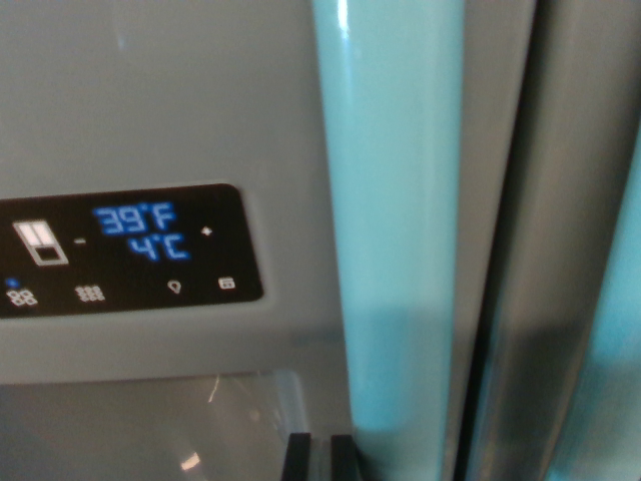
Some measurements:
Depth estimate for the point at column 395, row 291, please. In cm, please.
Maybe 11.4 cm.

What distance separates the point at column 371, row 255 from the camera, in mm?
112 mm, roughly.

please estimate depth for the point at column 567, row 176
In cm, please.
Approximately 12.1 cm.

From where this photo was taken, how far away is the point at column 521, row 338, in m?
That's 0.141 m.

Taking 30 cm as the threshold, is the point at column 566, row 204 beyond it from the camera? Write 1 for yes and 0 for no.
0

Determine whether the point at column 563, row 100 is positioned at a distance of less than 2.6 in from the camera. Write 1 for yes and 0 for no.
0

